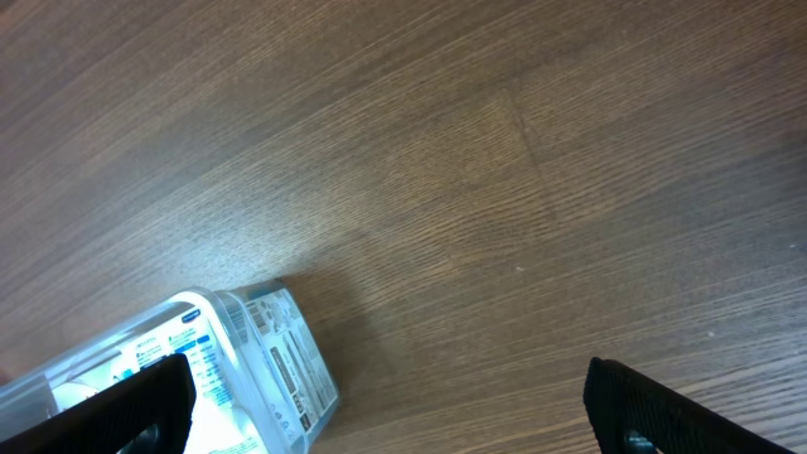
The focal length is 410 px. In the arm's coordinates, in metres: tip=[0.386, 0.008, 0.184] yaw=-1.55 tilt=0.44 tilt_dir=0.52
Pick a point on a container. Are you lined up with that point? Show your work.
Container: at (267, 395)
Spot straight below the gripper: (463, 265)
Offset right in the image ≈ -0.105 m
Offset up in the image ≈ -0.070 m
Image right, in the arm's axes = (cos(yaw), sin(yaw)) = (cos(-1.55), sin(-1.55)) = (0.021, -1.000)
Image up, in the arm's axes = (-sin(yaw), cos(yaw)) = (1.000, 0.021)
Move = offset right * image right + offset up * image up = -0.105 * (0.021, -1.000) + (-0.070) * (1.000, 0.021) = (-0.072, 0.104) m
New position = tip + move = (0.386, 0.008) + (-0.072, 0.104) = (0.314, 0.112) m
Length of the move = sqrt((-0.072)^2 + 0.104^2) = 0.126 m
Lined up (within 0.02 m)? 0.126 >= 0.02, so no
